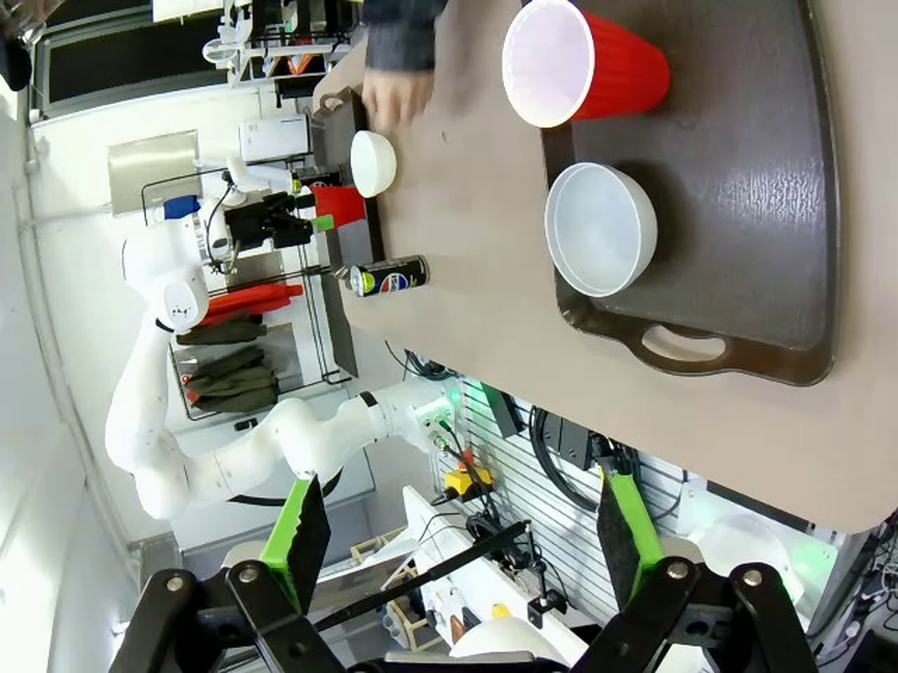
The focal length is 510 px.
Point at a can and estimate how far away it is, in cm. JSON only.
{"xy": [385, 276], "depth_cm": 76.6}
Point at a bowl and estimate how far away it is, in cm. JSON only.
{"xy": [599, 213], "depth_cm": 44.8}
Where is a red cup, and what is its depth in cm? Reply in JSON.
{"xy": [571, 66], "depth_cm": 33.5}
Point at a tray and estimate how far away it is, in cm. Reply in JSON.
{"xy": [734, 160], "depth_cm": 32.1}
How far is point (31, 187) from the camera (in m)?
2.991
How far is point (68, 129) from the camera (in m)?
3.013
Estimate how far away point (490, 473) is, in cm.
110.3
